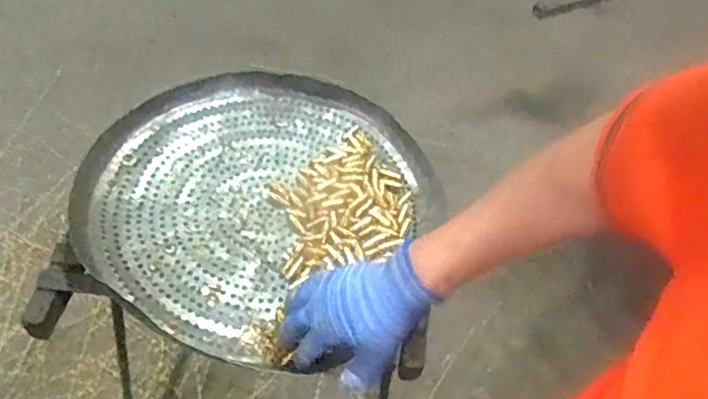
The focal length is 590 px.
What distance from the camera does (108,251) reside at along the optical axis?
1.975 ft

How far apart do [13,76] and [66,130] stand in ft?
0.73

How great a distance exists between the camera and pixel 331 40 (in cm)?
211.0

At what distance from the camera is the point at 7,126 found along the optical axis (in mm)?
1589

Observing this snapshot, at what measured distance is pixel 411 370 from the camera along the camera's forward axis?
0.60m

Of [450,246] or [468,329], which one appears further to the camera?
[468,329]

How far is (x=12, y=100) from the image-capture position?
1.62 metres

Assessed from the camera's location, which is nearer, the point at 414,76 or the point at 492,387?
the point at 492,387

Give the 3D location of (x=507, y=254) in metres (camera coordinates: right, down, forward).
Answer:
(0.116, 0.041, 0.449)

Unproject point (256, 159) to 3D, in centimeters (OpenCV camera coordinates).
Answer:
(-11.8, -4.8, 71.9)

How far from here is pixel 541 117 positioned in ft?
6.95

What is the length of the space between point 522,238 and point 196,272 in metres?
0.34

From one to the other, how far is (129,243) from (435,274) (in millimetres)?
336

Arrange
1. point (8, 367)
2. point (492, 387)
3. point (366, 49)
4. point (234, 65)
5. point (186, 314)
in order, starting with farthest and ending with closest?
point (234, 65) > point (366, 49) > point (492, 387) > point (8, 367) > point (186, 314)

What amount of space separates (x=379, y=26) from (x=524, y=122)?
1.977 feet

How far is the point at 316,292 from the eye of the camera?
0.52 metres

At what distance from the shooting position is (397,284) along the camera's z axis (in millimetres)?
475

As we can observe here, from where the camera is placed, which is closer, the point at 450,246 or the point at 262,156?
the point at 450,246

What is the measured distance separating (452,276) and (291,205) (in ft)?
0.88

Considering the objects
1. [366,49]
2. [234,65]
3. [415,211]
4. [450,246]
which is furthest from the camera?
[234,65]

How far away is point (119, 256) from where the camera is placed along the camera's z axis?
23.78 inches

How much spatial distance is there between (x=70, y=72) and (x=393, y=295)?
1.54 meters

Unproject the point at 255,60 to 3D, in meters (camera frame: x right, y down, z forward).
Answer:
(-0.376, -0.530, 2.254)
